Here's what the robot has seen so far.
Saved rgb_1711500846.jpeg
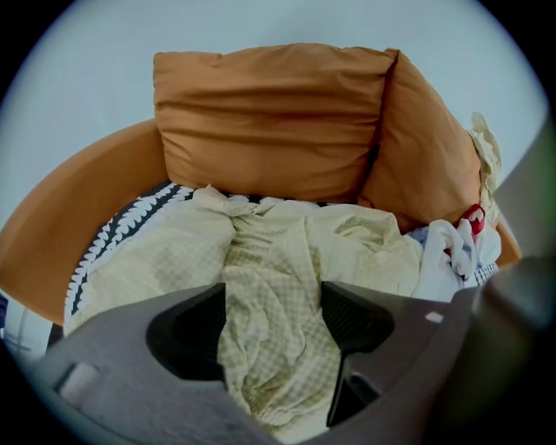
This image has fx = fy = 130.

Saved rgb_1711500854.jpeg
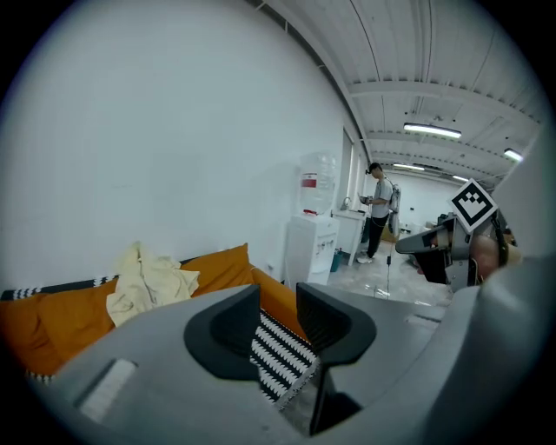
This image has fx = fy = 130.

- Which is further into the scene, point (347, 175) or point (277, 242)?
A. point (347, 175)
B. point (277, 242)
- A. point (347, 175)
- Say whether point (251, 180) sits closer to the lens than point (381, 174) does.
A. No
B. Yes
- B. Yes
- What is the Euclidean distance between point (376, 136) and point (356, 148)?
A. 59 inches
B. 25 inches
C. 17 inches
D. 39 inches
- B. 25 inches
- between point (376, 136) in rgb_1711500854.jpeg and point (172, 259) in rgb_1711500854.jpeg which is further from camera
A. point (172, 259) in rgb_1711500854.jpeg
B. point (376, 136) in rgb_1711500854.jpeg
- B. point (376, 136) in rgb_1711500854.jpeg
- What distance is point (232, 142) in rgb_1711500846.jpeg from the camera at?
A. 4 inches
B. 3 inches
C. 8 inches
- C. 8 inches
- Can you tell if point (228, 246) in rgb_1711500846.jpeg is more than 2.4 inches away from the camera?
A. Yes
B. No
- A. Yes
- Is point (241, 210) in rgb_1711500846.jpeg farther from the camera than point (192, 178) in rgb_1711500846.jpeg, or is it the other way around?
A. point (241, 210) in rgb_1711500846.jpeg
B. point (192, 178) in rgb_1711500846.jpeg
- B. point (192, 178) in rgb_1711500846.jpeg
